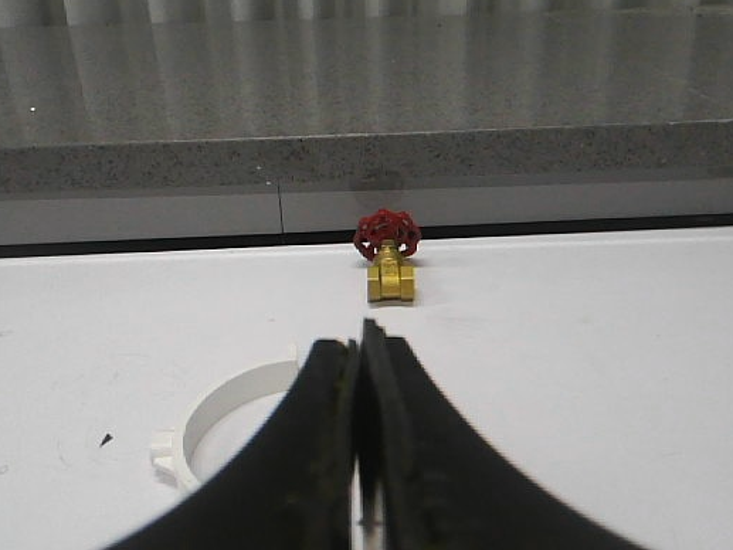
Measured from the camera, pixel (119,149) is 54.1 cm away.
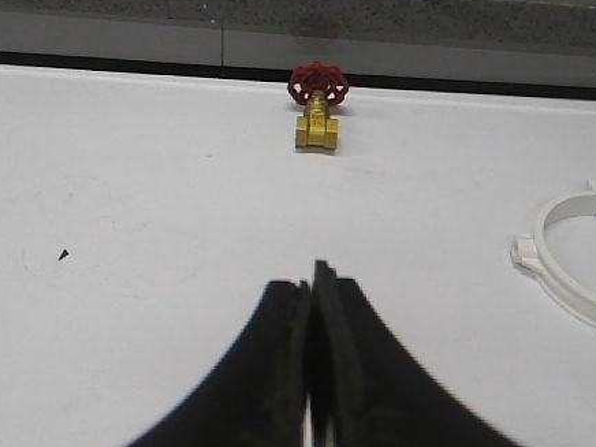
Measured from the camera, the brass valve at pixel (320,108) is 55.0 cm away.
